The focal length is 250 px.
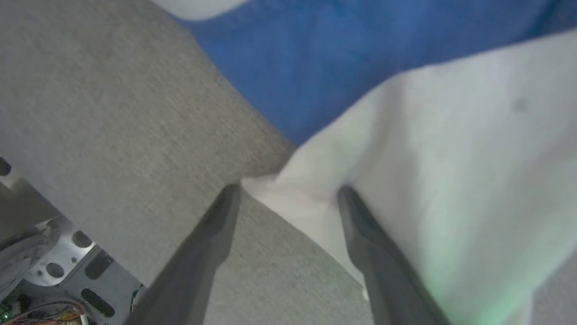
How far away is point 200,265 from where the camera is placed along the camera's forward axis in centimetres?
6.9

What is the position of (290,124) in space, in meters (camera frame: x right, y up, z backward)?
(0.001, 0.015, -0.098)

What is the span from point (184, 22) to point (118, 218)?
0.318ft

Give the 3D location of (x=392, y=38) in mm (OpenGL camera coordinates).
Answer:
(35, 42, -86)

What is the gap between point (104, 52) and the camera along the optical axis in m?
0.095

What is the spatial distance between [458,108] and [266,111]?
67 mm

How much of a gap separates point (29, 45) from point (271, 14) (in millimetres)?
102

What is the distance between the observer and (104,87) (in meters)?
0.098

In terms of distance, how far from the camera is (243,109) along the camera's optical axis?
0.099 metres

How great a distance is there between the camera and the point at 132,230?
0.396 ft

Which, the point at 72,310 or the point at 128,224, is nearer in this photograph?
the point at 128,224

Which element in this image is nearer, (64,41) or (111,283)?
(64,41)

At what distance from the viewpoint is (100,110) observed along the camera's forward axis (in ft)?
0.331

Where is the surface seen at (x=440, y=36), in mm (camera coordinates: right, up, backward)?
(51, 42, -85)

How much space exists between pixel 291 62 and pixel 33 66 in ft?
0.360

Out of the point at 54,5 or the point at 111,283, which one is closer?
the point at 54,5

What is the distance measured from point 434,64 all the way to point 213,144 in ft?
0.283

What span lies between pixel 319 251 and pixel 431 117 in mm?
72

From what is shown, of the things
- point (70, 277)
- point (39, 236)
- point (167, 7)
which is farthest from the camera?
point (70, 277)

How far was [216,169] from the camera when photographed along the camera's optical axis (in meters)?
0.105

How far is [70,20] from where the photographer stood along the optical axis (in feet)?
0.301

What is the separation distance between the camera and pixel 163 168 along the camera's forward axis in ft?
0.349

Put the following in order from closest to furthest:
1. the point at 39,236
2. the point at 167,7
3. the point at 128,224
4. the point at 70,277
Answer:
the point at 167,7, the point at 128,224, the point at 39,236, the point at 70,277
